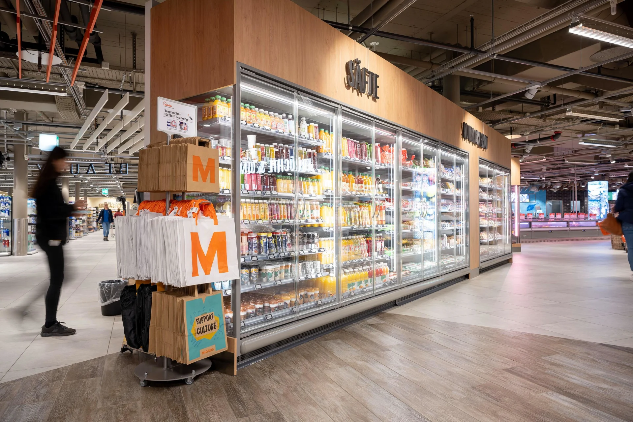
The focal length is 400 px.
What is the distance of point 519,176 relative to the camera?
12719mm

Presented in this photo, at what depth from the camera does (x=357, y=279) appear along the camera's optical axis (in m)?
4.80

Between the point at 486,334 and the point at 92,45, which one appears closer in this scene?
the point at 486,334

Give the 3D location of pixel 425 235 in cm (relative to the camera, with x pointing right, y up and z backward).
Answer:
(178, -40, -652)

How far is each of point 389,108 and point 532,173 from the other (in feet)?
80.8

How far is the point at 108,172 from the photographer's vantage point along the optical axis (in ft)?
51.6

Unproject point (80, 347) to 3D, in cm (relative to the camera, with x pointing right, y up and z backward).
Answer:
(-217, -126, -367)

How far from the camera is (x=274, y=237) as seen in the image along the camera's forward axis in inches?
154

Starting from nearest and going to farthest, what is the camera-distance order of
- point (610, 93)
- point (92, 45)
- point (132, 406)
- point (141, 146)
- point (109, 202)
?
point (132, 406)
point (92, 45)
point (610, 93)
point (141, 146)
point (109, 202)

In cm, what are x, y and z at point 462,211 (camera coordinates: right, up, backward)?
(289, -2, -788)

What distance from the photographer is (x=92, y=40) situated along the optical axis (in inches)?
248

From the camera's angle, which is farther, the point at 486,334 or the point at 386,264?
the point at 386,264

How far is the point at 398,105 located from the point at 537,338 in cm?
334

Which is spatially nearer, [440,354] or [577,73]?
[440,354]

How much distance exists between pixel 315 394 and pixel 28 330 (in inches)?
131

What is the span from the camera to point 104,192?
2827cm

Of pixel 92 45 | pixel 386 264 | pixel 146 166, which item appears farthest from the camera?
pixel 92 45

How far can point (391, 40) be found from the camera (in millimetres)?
7848

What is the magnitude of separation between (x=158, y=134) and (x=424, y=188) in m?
4.29

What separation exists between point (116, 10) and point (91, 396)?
15.3ft

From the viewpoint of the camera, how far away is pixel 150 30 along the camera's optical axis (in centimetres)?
381

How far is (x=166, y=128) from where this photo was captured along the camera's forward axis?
3014 millimetres

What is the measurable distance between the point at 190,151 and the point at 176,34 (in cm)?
141
